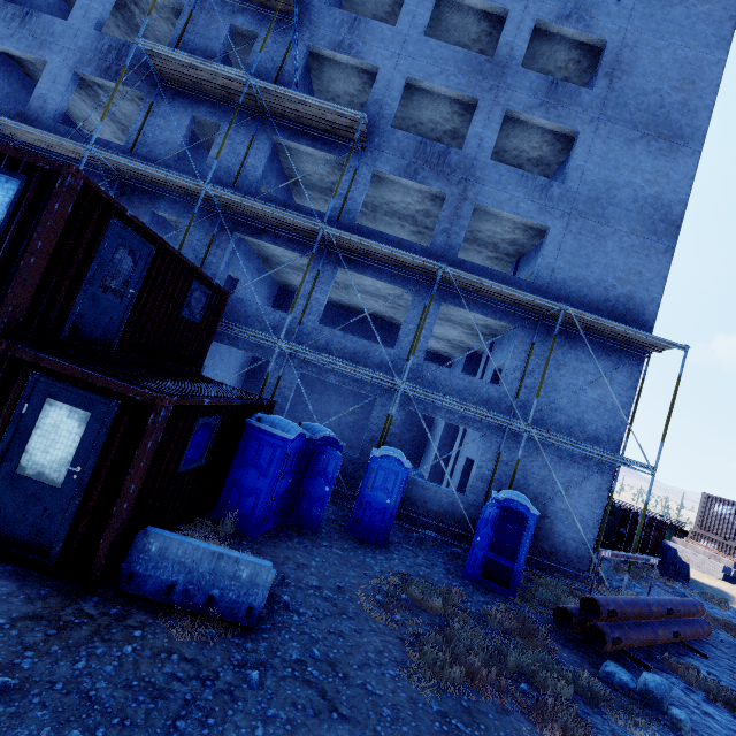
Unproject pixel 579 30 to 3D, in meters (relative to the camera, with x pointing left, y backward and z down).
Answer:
(-8.23, -14.35, -13.16)

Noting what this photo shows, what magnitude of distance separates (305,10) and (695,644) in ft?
82.2

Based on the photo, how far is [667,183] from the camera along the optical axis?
13781 mm

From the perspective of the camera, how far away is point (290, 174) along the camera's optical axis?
16969mm

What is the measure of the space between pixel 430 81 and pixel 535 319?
9964 millimetres

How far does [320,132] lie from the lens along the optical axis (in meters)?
13.6

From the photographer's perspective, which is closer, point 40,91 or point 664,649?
point 664,649

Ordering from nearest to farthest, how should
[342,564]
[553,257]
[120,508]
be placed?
[120,508] < [342,564] < [553,257]

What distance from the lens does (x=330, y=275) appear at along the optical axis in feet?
43.8

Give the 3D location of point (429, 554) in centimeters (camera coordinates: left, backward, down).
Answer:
(-172, -1030, 523)

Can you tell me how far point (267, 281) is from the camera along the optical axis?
19406mm

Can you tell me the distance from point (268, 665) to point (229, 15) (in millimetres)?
20319

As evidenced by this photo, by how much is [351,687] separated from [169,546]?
3.02 meters

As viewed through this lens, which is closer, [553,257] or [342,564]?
[342,564]

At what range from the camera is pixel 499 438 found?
1284 cm

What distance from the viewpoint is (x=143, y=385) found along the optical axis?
5.32m

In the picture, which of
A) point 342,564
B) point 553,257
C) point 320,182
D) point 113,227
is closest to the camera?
point 113,227

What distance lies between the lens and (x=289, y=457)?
8.18m

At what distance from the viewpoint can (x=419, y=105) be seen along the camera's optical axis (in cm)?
1584

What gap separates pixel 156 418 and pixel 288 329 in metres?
8.53

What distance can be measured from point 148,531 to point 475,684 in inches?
207

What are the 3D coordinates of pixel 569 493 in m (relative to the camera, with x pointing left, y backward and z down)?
(-6.95, -12.68, 4.34)

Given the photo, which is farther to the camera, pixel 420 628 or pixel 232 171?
pixel 232 171
